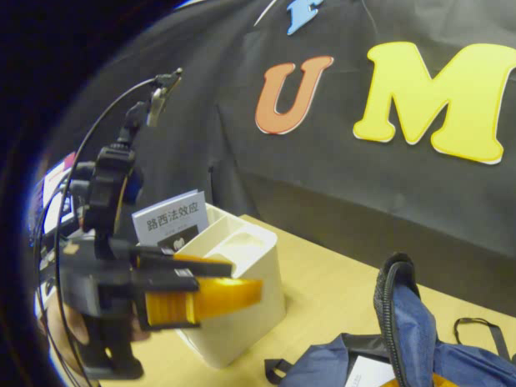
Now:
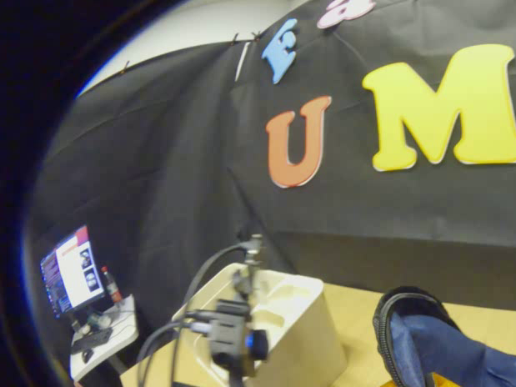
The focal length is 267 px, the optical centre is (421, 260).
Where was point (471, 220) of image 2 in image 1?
[427, 205]
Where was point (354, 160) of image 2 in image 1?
[336, 123]
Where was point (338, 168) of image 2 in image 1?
[320, 127]
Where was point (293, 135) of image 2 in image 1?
[287, 86]
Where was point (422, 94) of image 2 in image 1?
[419, 77]
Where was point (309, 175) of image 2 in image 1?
[291, 127]
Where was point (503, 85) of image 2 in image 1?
[499, 88]
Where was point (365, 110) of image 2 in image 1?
[361, 79]
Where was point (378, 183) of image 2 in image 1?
[353, 150]
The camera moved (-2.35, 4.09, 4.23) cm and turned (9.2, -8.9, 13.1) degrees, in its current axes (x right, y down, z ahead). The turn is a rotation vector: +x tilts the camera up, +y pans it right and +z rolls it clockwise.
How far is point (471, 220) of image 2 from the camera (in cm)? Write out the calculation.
In image 1: (427, 205)
Lens distortion: too large to triangulate
Depth by eye: about 55.7 cm
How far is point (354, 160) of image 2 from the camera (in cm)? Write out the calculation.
In image 1: (336, 123)
Lens distortion: too large to triangulate
Depth by eye: about 64.1 cm
